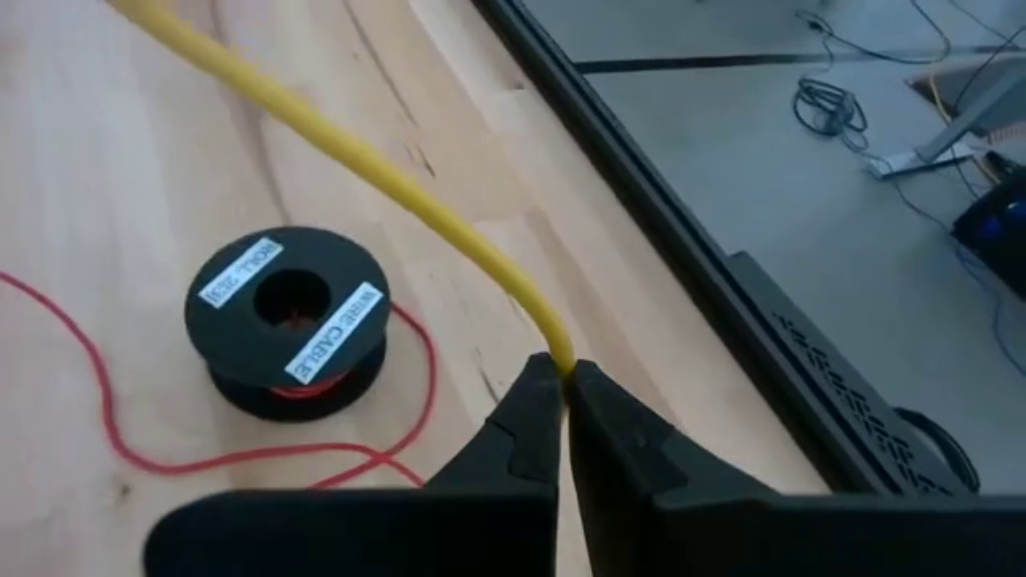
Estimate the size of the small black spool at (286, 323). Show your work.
Real size ≈ 7.3 cm
Opposite edges: (286, 226), (286, 420)
Size in pixels = 420 - 226 = 194 px
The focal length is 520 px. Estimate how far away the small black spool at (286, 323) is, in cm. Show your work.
Distance = focal length × real size / size in pixels = 520 × 7.3 / 194 = 19.6 cm
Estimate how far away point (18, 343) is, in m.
0.18
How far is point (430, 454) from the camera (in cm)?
19.8
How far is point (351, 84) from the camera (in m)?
0.31
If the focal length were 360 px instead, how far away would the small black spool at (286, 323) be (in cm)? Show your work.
Distance = focal length × real size / size in pixels = 360 × 7.3 / 194 = 13.5 cm
